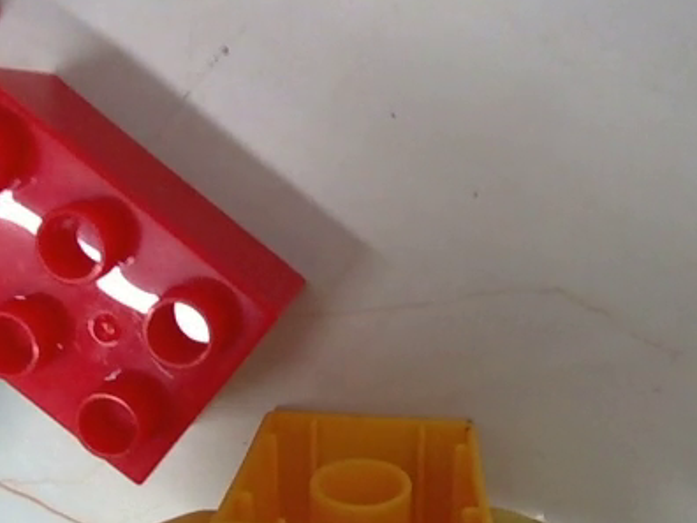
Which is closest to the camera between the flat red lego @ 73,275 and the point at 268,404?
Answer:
I'd say the flat red lego @ 73,275.
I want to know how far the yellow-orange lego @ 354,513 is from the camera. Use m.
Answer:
0.081 m from the camera.
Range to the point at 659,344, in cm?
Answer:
Maybe 9.6 cm.
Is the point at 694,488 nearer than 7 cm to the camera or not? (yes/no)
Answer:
no
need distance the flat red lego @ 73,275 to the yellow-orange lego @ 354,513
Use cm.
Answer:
roughly 4.4 cm
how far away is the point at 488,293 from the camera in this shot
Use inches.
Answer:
3.9 in or so.
